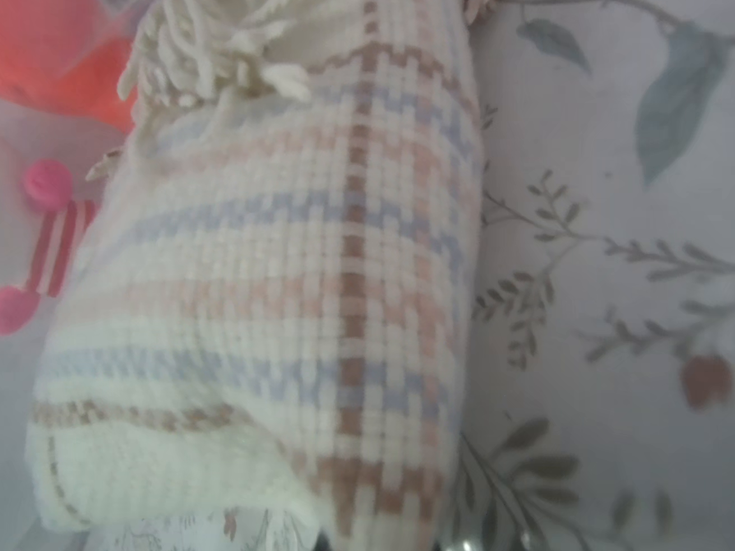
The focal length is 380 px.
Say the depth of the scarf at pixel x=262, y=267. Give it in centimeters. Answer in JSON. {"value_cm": 7.6}
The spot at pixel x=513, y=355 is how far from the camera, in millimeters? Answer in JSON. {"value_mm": 104}
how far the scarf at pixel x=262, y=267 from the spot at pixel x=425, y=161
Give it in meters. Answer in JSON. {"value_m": 0.039}
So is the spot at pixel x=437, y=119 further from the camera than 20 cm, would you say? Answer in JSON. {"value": false}
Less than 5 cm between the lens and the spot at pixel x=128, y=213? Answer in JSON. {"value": false}
